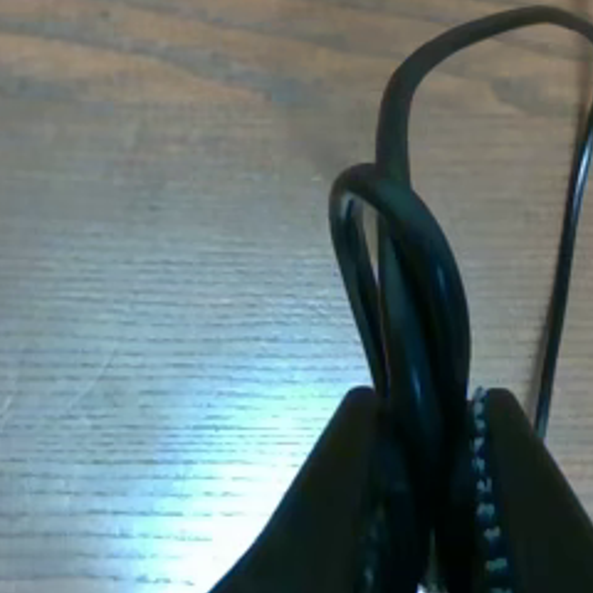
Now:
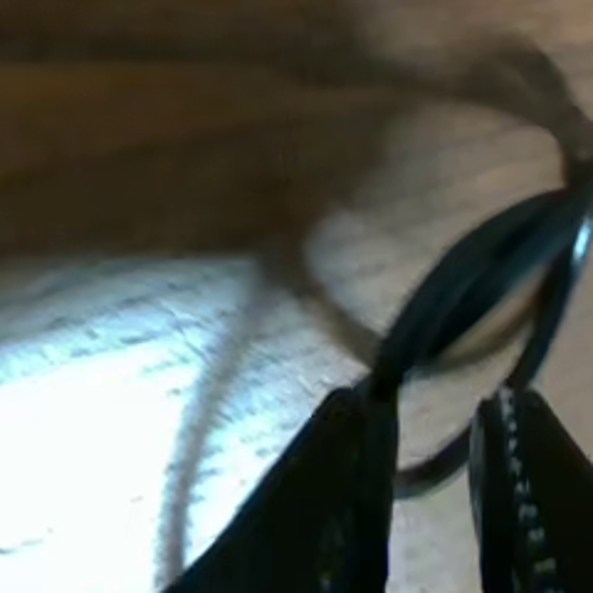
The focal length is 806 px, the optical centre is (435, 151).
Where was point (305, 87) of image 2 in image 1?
out of view
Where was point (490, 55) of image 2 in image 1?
out of view
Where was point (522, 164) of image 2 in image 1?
out of view
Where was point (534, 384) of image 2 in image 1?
on the gripper
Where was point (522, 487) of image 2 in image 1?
on the gripper
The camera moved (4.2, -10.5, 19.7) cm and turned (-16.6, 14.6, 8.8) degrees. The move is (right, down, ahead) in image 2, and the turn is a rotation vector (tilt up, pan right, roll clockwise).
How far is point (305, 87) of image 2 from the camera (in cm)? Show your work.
In image 1: out of view, so can't triangulate
Estimated depth ≈ 10.7 cm
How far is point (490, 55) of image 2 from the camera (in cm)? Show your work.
In image 1: out of view, so can't triangulate
Estimated depth ≈ 11.9 cm
